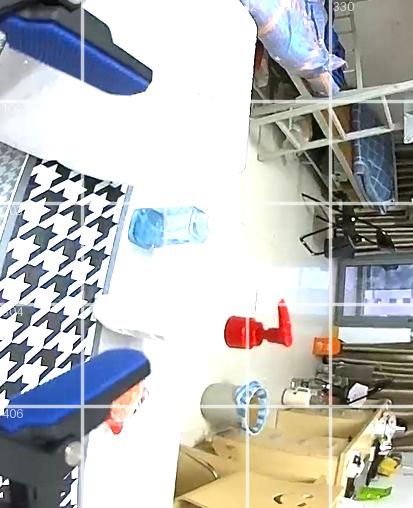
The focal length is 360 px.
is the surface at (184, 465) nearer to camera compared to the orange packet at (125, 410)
no

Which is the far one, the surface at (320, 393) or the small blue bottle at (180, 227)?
The surface at (320, 393) is further.

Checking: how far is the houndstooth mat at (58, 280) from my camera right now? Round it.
About 32 centimeters from the camera.

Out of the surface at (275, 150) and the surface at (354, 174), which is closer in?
Pretty sure it's the surface at (275, 150).

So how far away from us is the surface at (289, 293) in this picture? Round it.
Looks like 267 centimeters.

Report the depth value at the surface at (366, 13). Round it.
Close to 203 centimeters.

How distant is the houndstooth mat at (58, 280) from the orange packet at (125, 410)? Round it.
~15 centimeters

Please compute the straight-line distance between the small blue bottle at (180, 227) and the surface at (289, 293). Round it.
Somewhere around 243 centimeters.

